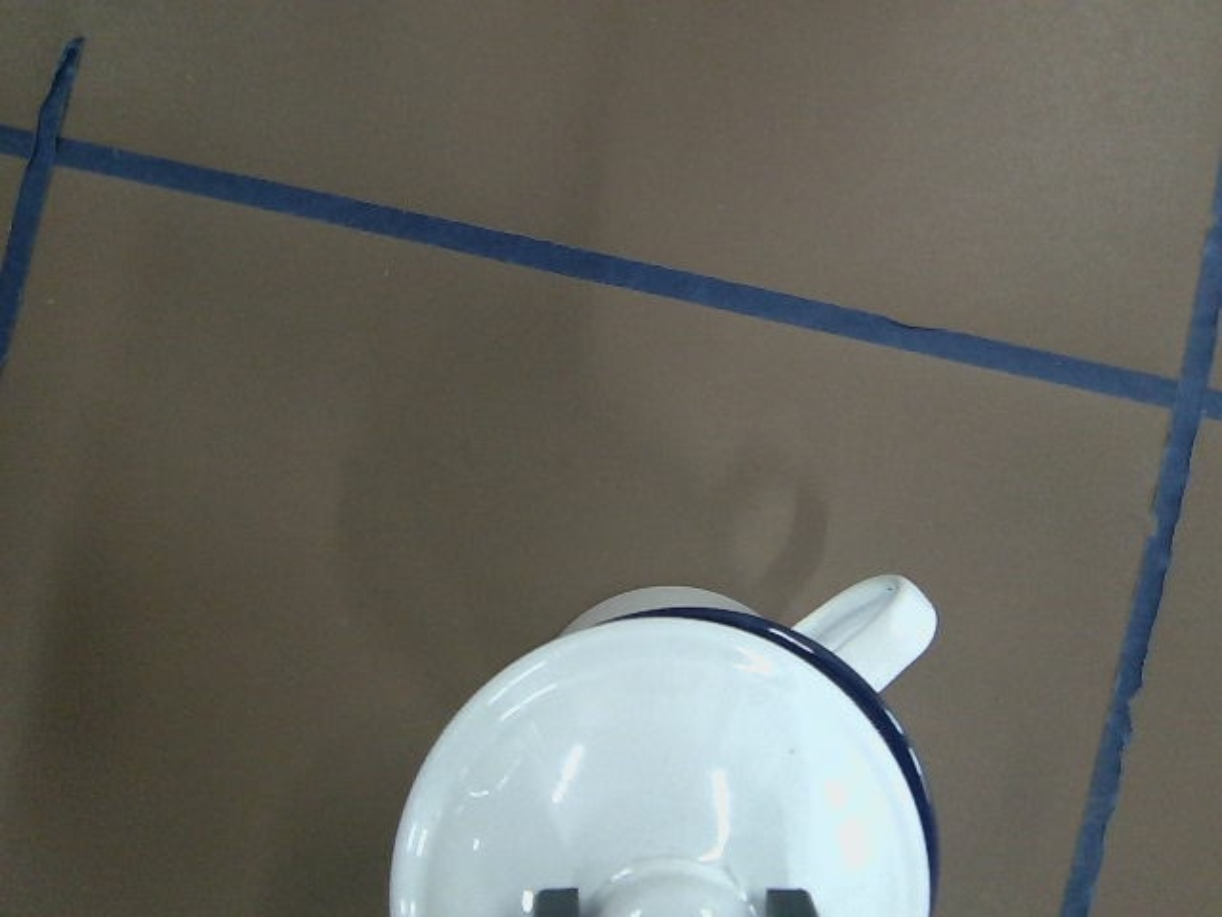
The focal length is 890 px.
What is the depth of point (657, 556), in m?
0.293
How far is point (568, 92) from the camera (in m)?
0.297
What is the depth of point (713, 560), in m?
0.293
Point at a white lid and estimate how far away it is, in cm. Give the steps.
Location: (648, 791)
Opposite edges: (422, 767), (898, 767)
Apparent size = 898 - 422 = 476 px
True size ≈ 9.2 cm
Depth = focal length × true size / apparent size = 890 × 9.2 / 476 = 17.2 cm
